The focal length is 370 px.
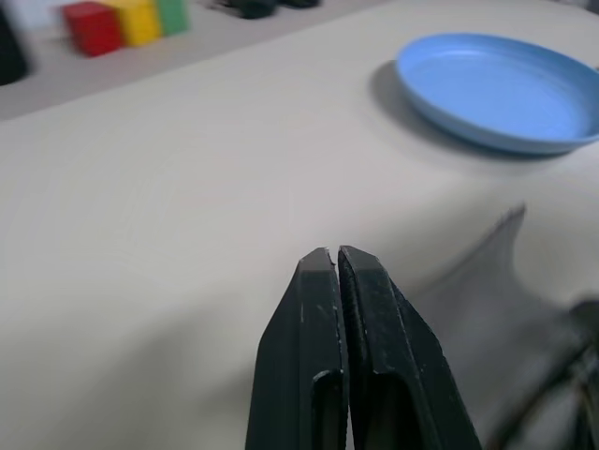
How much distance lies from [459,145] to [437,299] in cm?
15.2

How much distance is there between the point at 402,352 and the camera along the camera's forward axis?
6.1 cm

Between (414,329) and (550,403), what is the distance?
0.463 feet

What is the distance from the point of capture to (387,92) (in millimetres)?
344

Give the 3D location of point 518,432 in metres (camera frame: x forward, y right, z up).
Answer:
(0.151, 0.091, -0.086)

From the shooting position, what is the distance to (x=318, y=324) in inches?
2.59

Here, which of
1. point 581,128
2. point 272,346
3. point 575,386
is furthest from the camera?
point 581,128

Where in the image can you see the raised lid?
(486,308)

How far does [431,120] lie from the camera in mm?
294

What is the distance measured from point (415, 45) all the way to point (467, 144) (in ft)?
0.481

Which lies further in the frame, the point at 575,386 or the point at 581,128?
the point at 581,128

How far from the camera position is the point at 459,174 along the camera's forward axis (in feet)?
0.866

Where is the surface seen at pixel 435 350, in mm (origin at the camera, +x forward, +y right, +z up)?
(65, 24, -22)

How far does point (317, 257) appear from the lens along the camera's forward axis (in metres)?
0.087

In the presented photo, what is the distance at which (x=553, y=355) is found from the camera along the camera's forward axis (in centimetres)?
17.4

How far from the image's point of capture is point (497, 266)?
0.674 feet

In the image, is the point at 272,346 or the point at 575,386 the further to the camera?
the point at 575,386

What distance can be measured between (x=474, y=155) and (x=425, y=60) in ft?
0.501
